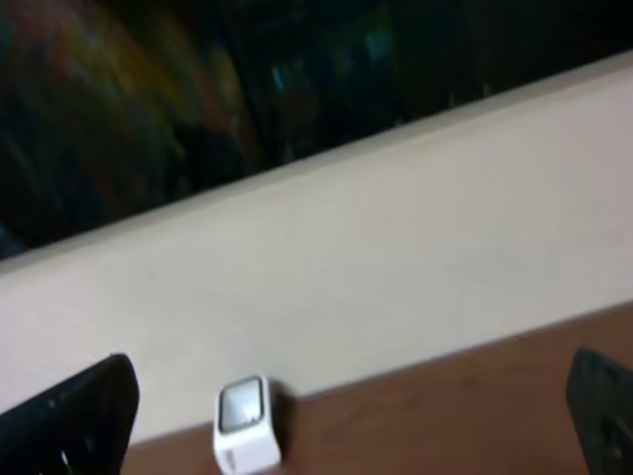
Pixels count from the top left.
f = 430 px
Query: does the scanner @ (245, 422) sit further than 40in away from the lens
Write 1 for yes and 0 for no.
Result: 0
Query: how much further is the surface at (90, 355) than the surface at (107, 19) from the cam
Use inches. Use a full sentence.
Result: The surface at (90, 355) sits deeper in the scene than the surface at (107, 19), by 4.9in.
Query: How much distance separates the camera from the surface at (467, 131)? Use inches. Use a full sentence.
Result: The distance from the camera to the surface at (467, 131) is 23.4in.
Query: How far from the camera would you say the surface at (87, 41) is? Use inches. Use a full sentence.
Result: The depth at the surface at (87, 41) is 24.5in.
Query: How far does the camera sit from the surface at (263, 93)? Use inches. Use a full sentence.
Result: In camera coordinates, the surface at (263, 93) has a depth of 24.9in.
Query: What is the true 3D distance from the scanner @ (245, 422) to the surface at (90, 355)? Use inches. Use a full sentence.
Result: Between the scanner @ (245, 422) and the surface at (90, 355), the distance is 11.9in.
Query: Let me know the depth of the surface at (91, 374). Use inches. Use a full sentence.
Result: The photo places the surface at (91, 374) at a depth of 3.4in.
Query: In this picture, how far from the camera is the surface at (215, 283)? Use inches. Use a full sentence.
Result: The depth of the surface at (215, 283) is 27.0in.
